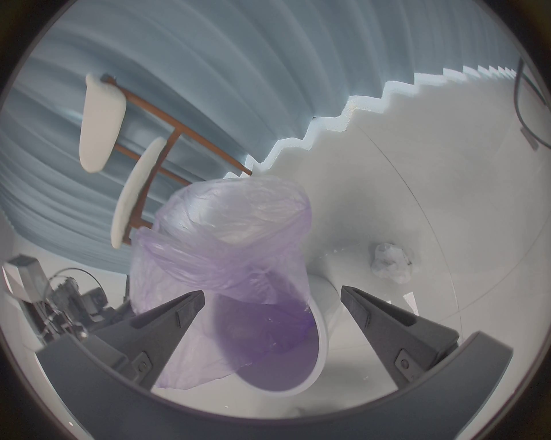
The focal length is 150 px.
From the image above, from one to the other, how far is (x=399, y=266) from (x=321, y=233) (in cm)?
22.7

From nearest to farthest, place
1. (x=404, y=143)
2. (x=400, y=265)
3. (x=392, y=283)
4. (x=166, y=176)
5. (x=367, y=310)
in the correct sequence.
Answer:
(x=367, y=310), (x=400, y=265), (x=392, y=283), (x=404, y=143), (x=166, y=176)

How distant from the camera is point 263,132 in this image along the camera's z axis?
1.945ft

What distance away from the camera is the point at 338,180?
1.481 ft

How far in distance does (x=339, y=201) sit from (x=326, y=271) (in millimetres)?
212

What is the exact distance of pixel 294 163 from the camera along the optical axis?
22.84 inches

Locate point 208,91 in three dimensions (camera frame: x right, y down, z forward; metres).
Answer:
(-0.224, -0.435, 0.378)

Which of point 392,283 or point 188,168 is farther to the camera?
point 188,168

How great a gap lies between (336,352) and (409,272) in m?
0.27

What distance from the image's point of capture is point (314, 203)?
0.48m

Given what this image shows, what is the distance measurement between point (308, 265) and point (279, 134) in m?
0.55

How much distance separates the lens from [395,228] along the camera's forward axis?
0.32m

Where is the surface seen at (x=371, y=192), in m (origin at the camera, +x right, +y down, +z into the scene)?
(0.278, -0.081, 0.382)

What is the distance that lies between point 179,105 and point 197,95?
128 mm

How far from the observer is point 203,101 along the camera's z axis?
38.7 cm

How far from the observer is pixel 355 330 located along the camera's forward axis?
29.6 cm

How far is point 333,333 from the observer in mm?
322

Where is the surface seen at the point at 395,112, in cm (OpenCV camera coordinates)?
(45.4, -41.1, 38.7)

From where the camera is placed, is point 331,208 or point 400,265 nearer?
point 400,265

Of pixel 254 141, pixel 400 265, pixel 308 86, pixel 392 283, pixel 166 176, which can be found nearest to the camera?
pixel 400 265

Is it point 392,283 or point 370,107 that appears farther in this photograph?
point 370,107

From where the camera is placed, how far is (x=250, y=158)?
72.3 centimetres

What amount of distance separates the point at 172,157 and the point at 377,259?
91.0cm
